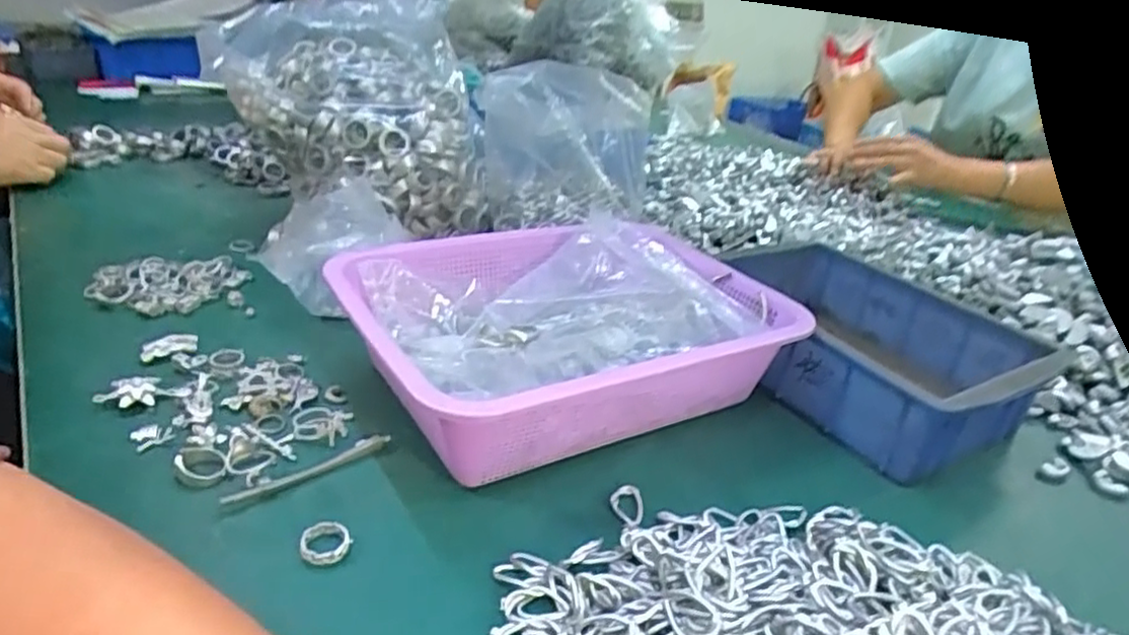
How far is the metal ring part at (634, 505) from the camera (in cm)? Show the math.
Edges: (626, 484), (626, 528)
Physical size parallel to the image plane: about 2.6 cm
Size in the image = 528 - 484 = 44 px
Focal length: about 690 px
Distance = focal length * physical size / size in the image = 690 * 2.6 / 44 = 40.8 cm
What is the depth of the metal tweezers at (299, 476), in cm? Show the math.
Edges: (222, 505), (391, 436)
Physical size parallel to the image plane: about 10.7 cm
Size in the image = sqrt((391 - 222)^2 + (505 - 436)^2) = 183 px
Distance = focal length * physical size / size in the image = 690 * 10.7 / 183 = 40.3 cm
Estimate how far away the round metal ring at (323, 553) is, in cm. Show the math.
Edges: (298, 543), (353, 543)
Physical size parallel to the image plane: about 2.9 cm
Size in the image = 353 - 298 = 55 px
Distance = focal length * physical size / size in the image = 690 * 2.9 / 55 = 36.4 cm
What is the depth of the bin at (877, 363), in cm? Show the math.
Edges: (722, 258), (1036, 393)
Physical size parallel to the image plane: about 28.0 cm
Size in the image = sqrt((1036 - 722)^2 + (393 - 258)^2) = 342 px
Distance = focal length * physical size / size in the image = 690 * 28.0 / 342 = 56.5 cm
